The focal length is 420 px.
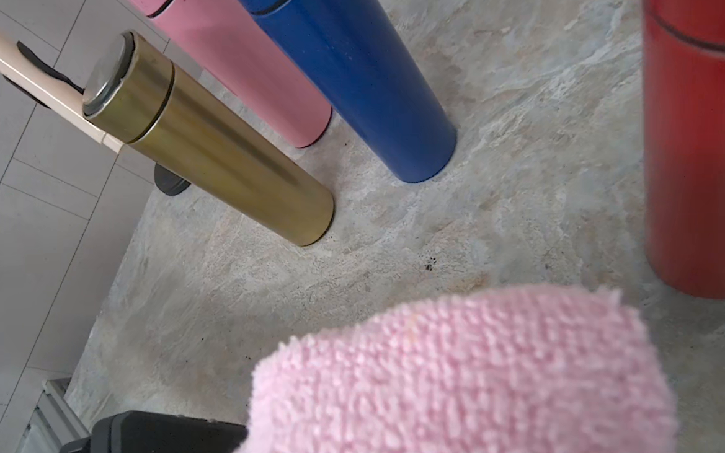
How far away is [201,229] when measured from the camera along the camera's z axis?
571 millimetres

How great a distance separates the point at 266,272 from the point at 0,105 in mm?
472

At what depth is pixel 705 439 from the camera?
226 mm

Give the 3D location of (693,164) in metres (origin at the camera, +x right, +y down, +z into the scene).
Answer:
(0.113, -0.019, 0.151)

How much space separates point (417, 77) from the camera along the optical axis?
331mm

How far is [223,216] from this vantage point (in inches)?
21.76

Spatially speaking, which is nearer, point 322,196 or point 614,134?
point 614,134

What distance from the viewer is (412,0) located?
0.501m

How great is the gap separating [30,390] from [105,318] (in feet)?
0.628

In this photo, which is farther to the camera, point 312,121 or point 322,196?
point 312,121

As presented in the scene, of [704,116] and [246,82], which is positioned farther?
[246,82]

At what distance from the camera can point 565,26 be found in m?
0.376

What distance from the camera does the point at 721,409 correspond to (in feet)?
0.747

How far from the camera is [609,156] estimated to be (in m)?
0.313

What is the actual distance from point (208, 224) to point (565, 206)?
17.42 inches

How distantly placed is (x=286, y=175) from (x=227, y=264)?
18.1 cm

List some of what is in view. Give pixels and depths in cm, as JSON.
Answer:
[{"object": "pink cloth", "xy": [443, 443], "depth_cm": 4.6}]

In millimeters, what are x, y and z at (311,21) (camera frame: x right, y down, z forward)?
(-31, -111, 257)
